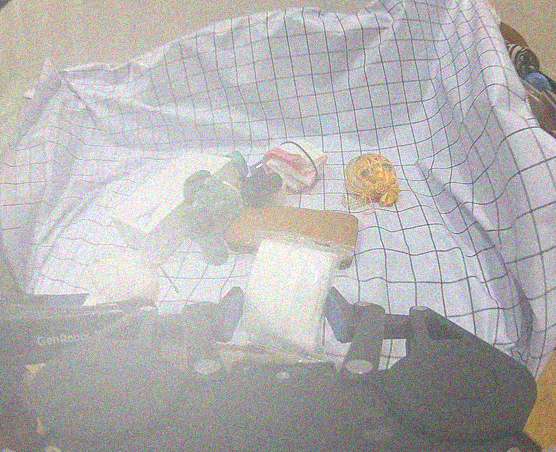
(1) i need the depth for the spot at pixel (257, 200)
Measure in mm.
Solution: Approx. 334 mm.
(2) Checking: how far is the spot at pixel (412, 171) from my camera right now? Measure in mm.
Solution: Approx. 403 mm.
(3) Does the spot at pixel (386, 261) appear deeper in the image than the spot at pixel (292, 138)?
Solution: Nope.
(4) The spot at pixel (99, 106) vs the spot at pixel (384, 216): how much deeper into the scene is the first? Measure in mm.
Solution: Approx. 78 mm.
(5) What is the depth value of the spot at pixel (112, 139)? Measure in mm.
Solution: Approx. 462 mm.
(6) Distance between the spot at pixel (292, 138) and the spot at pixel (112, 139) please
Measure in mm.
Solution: Approx. 402 mm.
